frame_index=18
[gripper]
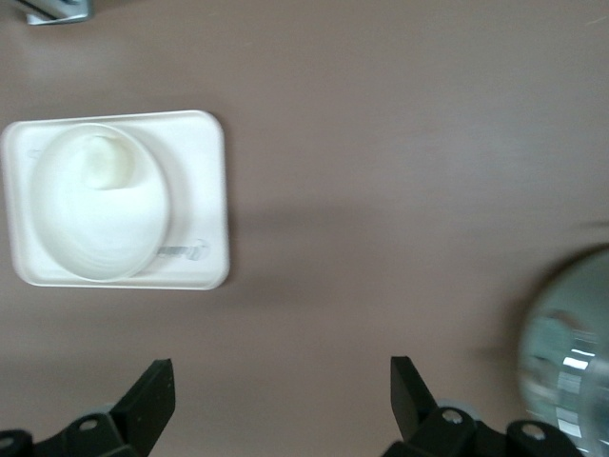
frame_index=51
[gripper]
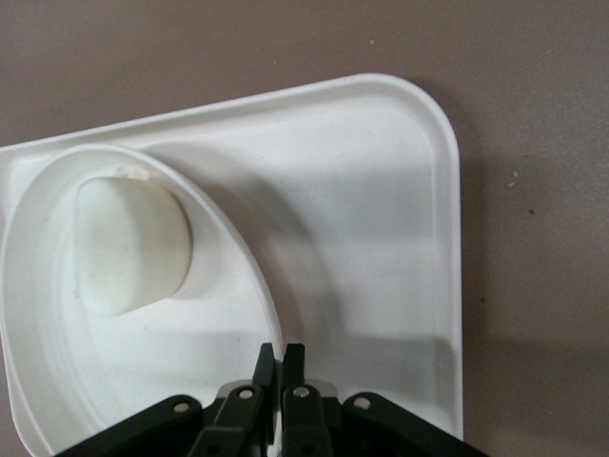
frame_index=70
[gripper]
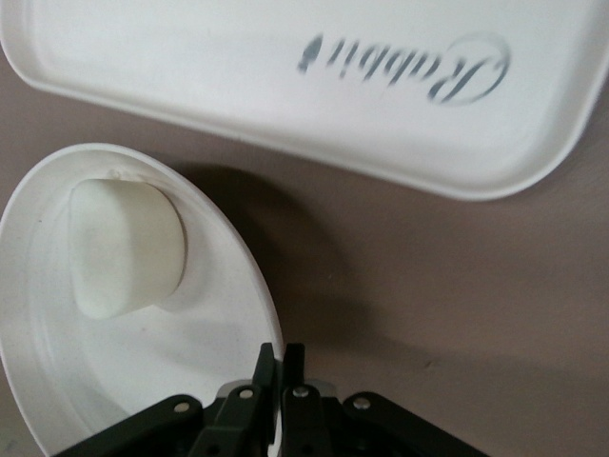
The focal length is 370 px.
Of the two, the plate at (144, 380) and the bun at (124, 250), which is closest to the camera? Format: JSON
{"value": "bun"}
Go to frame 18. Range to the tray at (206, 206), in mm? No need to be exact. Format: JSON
{"value_mm": 453}
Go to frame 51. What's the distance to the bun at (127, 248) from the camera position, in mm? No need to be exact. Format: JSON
{"value_mm": 157}
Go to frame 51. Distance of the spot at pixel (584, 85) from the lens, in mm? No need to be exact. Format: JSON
{"value_mm": 114}
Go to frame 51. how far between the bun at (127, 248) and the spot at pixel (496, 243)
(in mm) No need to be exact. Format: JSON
{"value_mm": 146}
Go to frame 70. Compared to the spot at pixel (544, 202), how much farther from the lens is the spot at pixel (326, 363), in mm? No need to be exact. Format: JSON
{"value_mm": 47}
